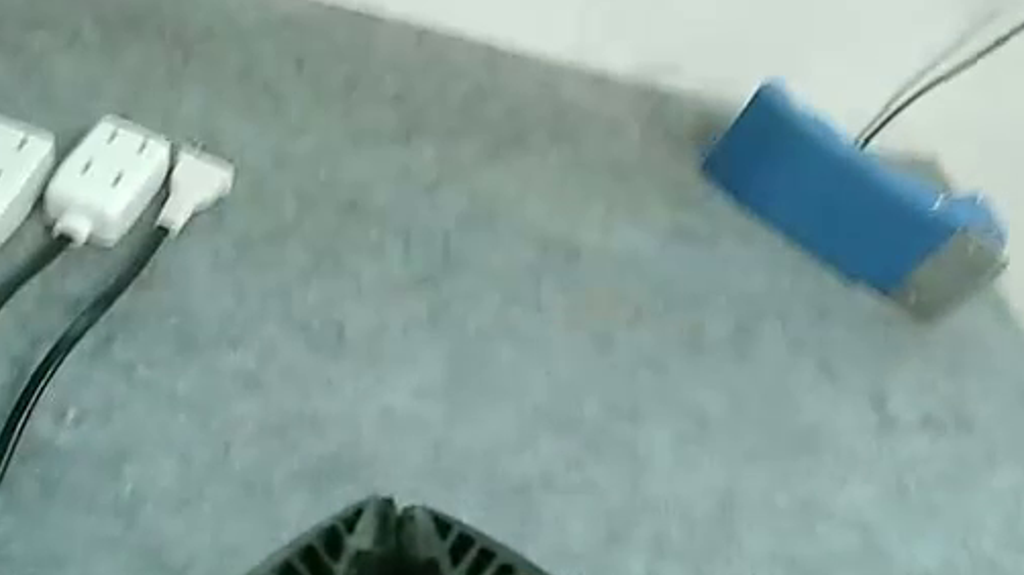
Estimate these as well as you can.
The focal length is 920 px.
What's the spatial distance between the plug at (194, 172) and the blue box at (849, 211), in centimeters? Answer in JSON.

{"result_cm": 32.7}

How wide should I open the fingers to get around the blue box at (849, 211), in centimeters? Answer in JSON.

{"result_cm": 6.0}

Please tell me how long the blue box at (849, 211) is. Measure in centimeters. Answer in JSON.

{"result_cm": 15.6}

